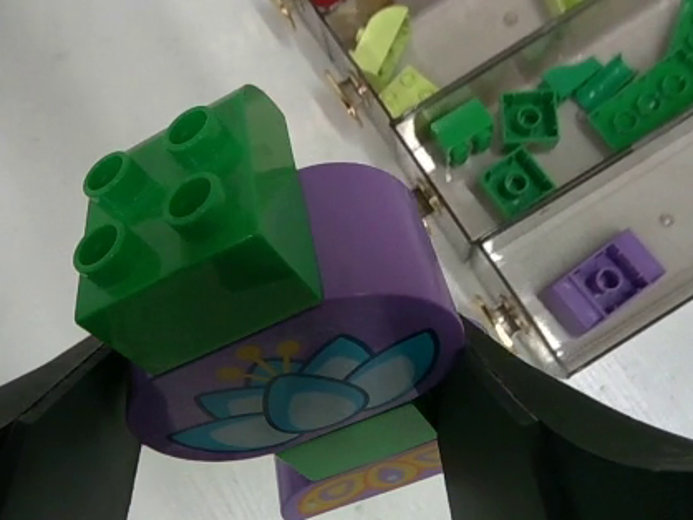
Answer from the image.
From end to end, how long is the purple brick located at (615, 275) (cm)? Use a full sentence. Measured along its longest side, the purple brick located at (615, 275) is about 6cm.
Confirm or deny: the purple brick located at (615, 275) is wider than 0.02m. yes
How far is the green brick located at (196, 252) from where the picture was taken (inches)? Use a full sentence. The green brick located at (196, 252) lies at roughly 4in from the camera.
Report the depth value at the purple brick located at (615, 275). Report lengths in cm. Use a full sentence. The purple brick located at (615, 275) sits 36cm from the camera.
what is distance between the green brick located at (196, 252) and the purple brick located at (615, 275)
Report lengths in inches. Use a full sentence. Between the green brick located at (196, 252) and the purple brick located at (615, 275), the distance is 13in.
